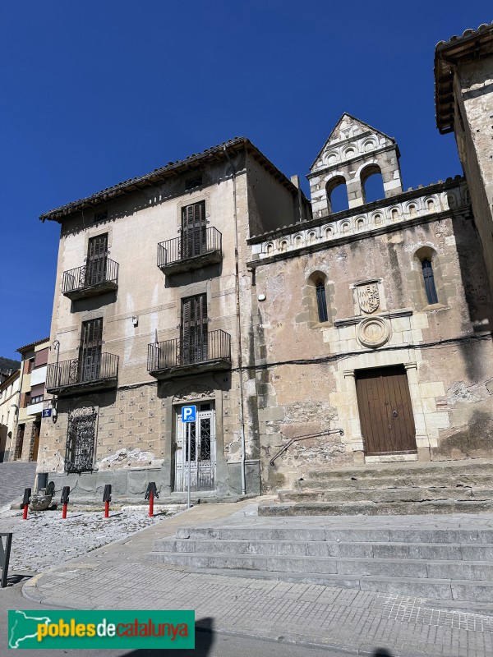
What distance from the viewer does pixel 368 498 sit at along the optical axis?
320 inches

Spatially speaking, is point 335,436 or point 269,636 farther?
point 335,436

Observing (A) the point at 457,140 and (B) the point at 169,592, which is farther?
(A) the point at 457,140

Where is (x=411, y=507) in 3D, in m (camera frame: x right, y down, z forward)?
(2.73, 2.96, 7.41)

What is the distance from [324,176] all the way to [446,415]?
8185 mm

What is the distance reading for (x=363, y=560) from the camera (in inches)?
217

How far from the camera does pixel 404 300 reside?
11.9 m

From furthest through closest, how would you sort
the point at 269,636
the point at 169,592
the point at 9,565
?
the point at 9,565 > the point at 169,592 > the point at 269,636

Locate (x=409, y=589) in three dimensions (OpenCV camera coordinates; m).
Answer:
(1.81, 2.90, 4.96)

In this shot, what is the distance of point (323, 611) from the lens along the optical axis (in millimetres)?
4668

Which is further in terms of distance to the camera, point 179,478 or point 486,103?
point 179,478

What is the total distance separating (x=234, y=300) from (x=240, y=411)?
3.57 m

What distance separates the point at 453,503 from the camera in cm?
720

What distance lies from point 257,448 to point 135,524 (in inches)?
159

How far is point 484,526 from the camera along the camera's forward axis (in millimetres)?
5770

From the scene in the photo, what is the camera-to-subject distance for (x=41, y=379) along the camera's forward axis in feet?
102

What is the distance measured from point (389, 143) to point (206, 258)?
674 cm

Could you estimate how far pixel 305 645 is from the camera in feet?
13.2

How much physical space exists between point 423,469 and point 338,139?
10.7 m

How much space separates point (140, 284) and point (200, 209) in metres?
3.53

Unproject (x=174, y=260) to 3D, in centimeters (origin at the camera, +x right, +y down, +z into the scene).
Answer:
(-250, -236, 1552)

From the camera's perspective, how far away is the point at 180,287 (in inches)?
614

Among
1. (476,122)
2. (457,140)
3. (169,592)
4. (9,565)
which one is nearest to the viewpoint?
(169,592)
